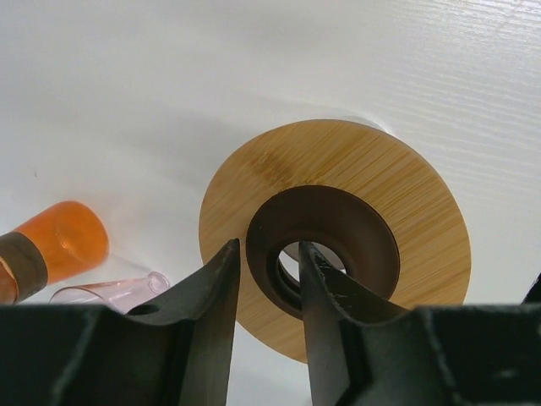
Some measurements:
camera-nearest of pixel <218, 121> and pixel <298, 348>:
pixel <298, 348>
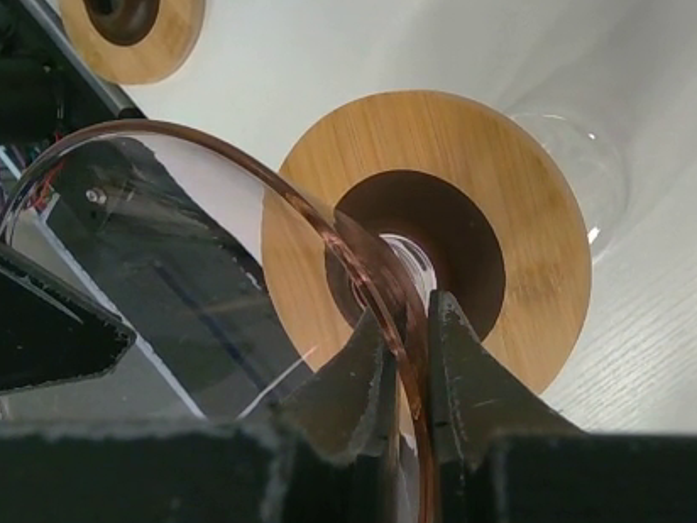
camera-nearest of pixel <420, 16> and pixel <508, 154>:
pixel <508, 154>
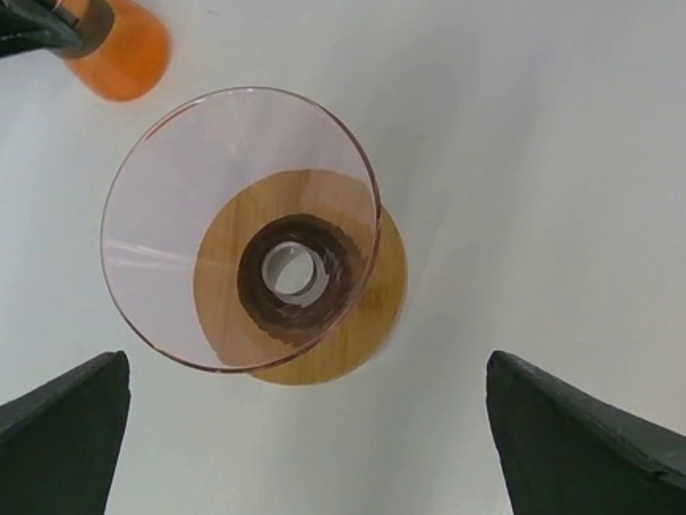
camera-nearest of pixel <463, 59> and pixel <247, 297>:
pixel <247, 297>
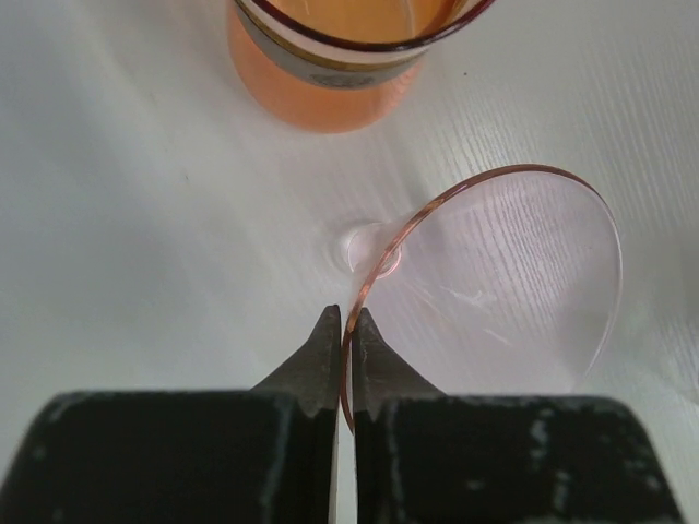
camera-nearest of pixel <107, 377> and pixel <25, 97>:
pixel <25, 97>
